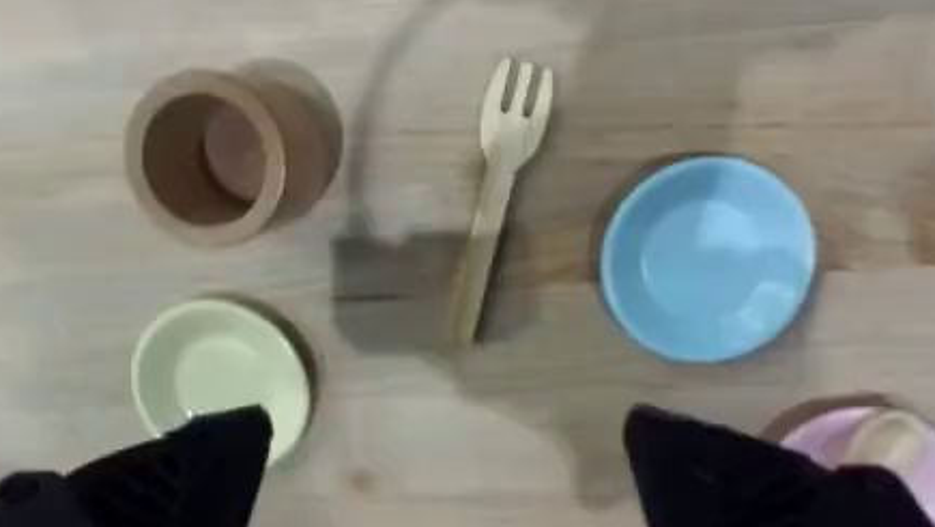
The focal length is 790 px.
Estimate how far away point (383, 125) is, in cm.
31.0
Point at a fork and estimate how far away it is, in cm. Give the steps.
Position in the image: (514, 112)
Opposite edges: (457, 345), (527, 63)
Apparent size = sqrt((527 - 457)**2 + (345 - 63)**2) = 291 px
Physical size ~ 11.3 cm
Distance = focal length * physical size / apparent size = 790 * 11.3 / 291 = 30.7 cm
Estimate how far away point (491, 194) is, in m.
0.308
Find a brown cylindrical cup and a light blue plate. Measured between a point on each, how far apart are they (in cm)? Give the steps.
Brown cylindrical cup: pixel (228, 151), depth ~ 30.4 cm
Light blue plate: pixel (706, 265), depth ~ 30.6 cm
Gap across the image ~ 19.0 cm
Depth gap = 30.6 - 30.4 = 0.2 cm
Distance = sqrt(gap across the image**2 + depth gap**2) = sqrt(19.0**2 + 0.2**2) = 19.0 cm
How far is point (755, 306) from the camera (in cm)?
30.5
